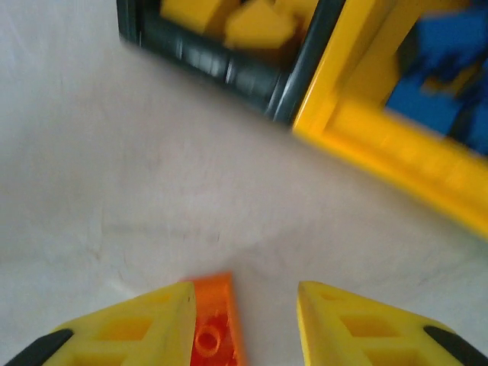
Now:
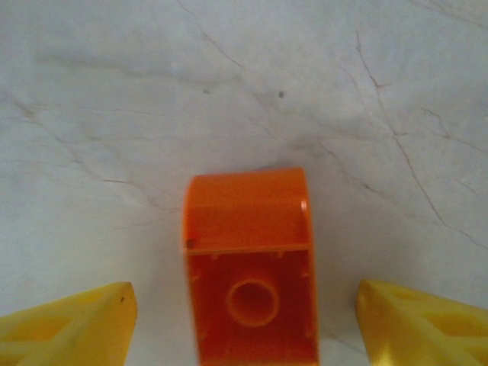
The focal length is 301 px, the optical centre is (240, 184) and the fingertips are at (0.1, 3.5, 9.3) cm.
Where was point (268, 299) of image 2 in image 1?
[213, 339]
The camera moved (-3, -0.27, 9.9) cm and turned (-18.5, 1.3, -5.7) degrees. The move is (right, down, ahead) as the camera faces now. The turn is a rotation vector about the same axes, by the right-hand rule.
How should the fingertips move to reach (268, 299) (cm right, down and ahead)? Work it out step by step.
Same point in image 1: (213, 339)
Lens distortion: small
Corrected for the turn = (213, 339) rotated by (18.5, -1.3, 5.7) degrees = (200, 227)
Shift in y = 227 − 299 = -72 px
Pixels from centre = 227 − 184 = 43 px
Depth = (focal length × move down − pixels from centre × move ahead) / shift = (301 × (-0.27) − 43 × 9.9) / (-72) = (-81.27 − 425.7) / (-72) = -506.97 / (-72) = 7.0 cm
Right of the camera = (x − centre x) × depth / focal length = (268 − 240) × 7.0 / 301 = 0.7 cm
Down from the camera = (y − centre y) × depth / focal length = (299 − 184) × 7.0 / 301 = 2.7 cm
From the fingertips = (right, down, depth) − fingertips = (0.7, 2.7, 7.0) − (0.1, 3.5, 9.3) = (0.6, -0.8, -2.3) cm
Would the fingertips close on that exact spot? maybe
